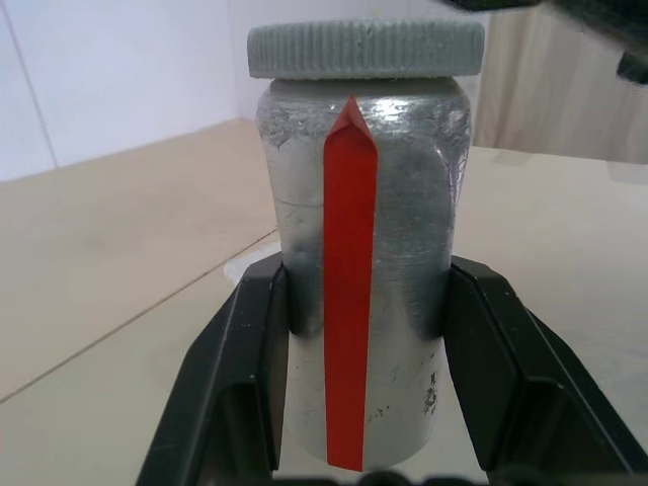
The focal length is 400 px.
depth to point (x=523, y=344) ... 6.3 cm
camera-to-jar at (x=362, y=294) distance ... 7.7 cm
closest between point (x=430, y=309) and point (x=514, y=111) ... point (x=430, y=309)
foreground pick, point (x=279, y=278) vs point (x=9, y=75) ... point (x=279, y=278)
